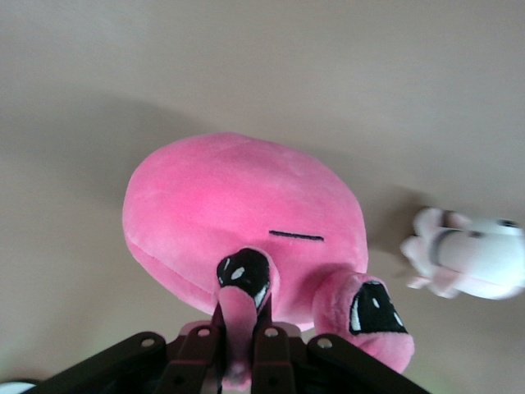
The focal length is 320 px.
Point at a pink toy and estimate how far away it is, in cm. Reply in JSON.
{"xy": [238, 219], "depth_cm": 17.3}
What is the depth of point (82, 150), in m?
0.440
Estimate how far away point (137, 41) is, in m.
0.399
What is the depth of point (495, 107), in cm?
49.2
